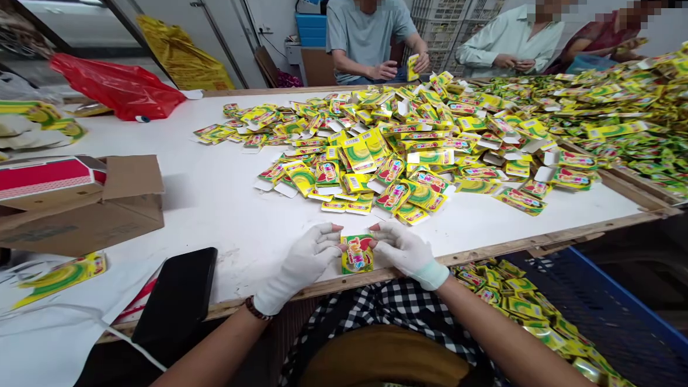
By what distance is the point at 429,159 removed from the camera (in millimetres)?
454

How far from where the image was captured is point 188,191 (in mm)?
516

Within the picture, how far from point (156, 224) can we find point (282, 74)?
8.002ft

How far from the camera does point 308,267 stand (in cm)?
25.6

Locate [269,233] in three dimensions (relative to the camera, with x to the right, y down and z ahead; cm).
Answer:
(-15.4, 11.3, 40.4)

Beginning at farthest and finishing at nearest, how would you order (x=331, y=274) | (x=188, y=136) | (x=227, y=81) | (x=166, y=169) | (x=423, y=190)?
1. (x=227, y=81)
2. (x=188, y=136)
3. (x=166, y=169)
4. (x=423, y=190)
5. (x=331, y=274)

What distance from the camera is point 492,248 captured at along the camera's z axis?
32.8cm

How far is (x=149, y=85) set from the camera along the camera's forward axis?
0.780 meters

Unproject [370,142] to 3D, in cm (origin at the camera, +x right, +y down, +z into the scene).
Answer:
(6.8, -16.9, 45.9)

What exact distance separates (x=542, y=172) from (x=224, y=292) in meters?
0.811

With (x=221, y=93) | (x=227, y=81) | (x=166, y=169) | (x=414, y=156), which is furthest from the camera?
(x=227, y=81)

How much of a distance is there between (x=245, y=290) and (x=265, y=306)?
115mm

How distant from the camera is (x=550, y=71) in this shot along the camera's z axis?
4.372 feet

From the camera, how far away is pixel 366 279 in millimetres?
303

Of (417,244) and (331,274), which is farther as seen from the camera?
(331,274)

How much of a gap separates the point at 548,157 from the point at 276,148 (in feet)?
2.616

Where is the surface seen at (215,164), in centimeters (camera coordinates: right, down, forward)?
(-37.5, -11.5, 59.0)

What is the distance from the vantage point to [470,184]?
0.436m

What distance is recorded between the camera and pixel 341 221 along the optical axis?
421 mm

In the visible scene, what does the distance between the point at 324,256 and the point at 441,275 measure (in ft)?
0.569

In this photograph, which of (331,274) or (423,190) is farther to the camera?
(423,190)

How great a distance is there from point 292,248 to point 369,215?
19.5cm

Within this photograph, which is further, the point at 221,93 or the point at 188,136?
the point at 221,93
